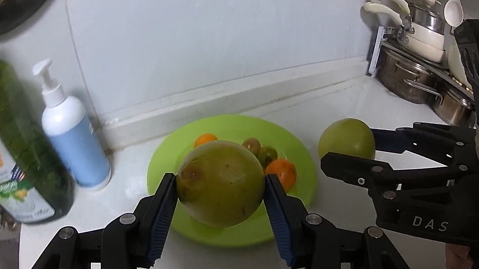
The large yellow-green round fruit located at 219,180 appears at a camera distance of 0.097 m.
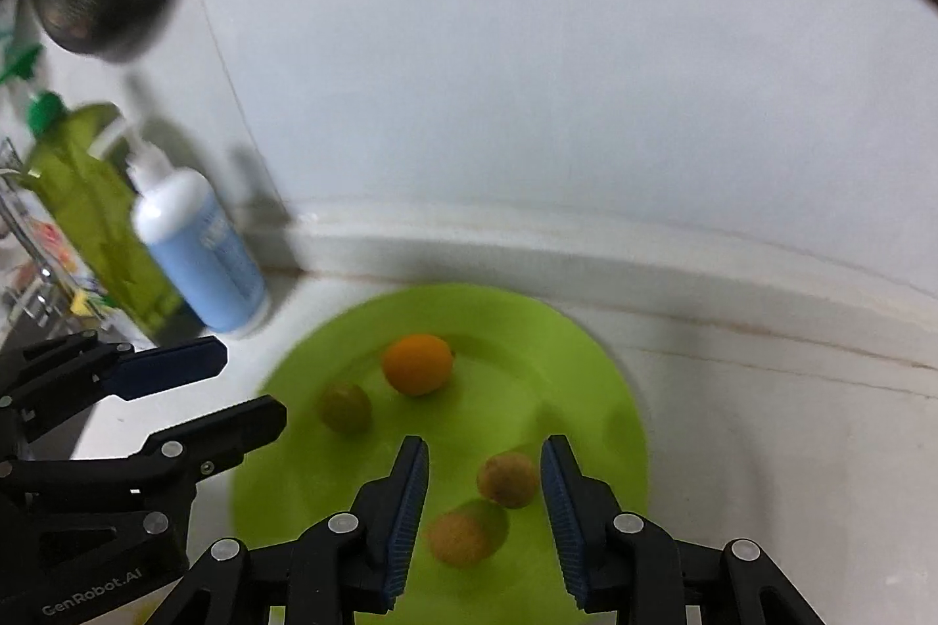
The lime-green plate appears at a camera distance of 0.219 m.
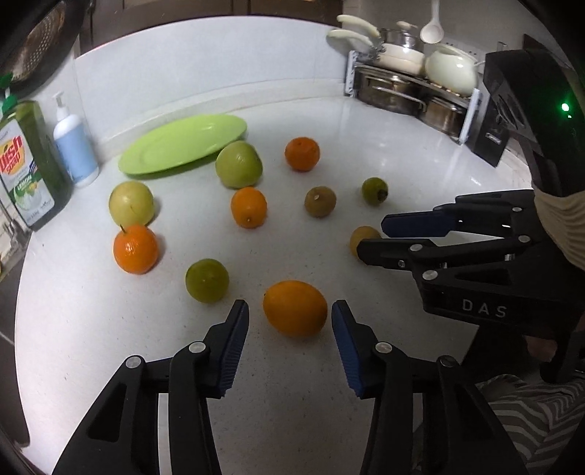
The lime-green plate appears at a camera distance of 0.320 m.
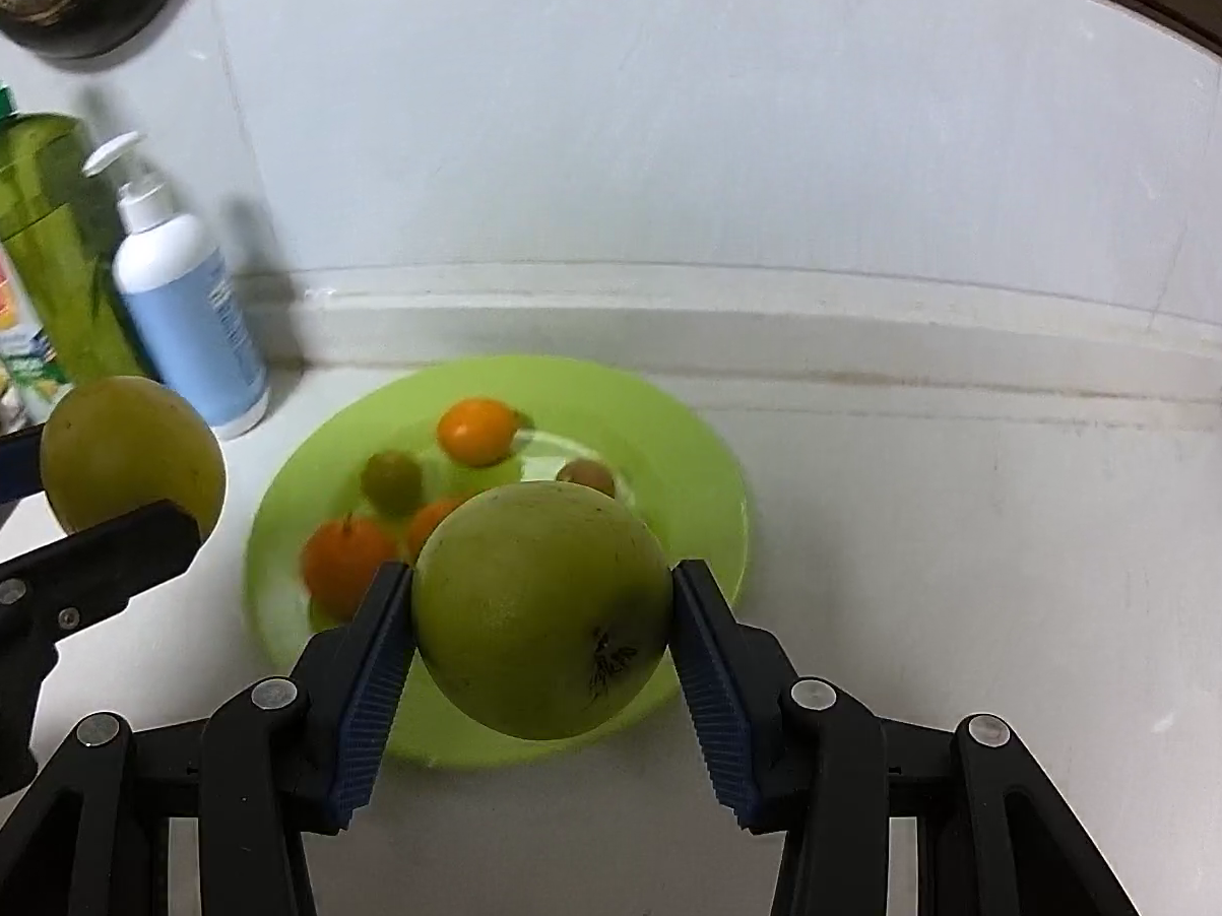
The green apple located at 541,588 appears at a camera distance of 0.096 m.
